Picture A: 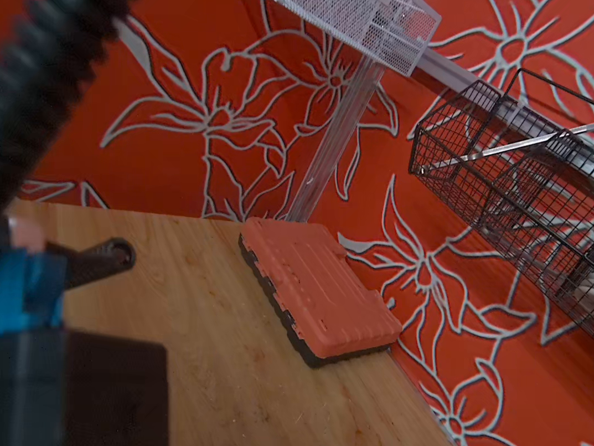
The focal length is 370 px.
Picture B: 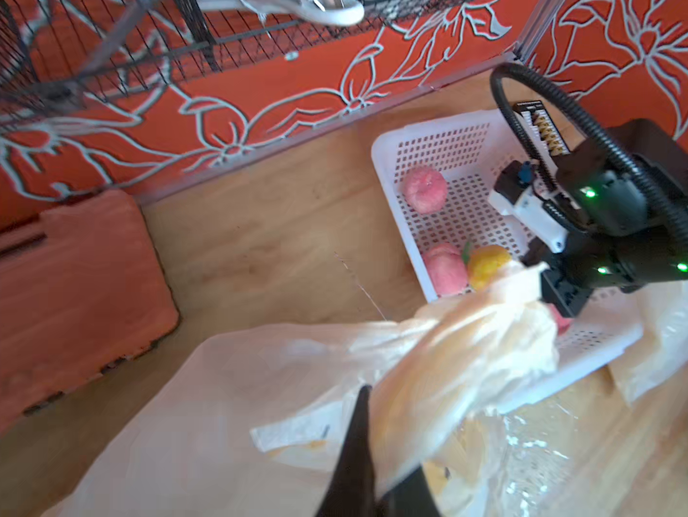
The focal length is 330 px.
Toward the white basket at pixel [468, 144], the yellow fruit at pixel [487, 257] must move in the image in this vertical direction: up.
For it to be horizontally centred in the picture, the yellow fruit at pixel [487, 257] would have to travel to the left.
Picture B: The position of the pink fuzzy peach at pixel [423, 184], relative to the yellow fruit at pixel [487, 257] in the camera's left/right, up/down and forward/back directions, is 84 mm left, 97 mm up and 36 mm forward.
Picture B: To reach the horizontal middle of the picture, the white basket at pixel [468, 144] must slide left.
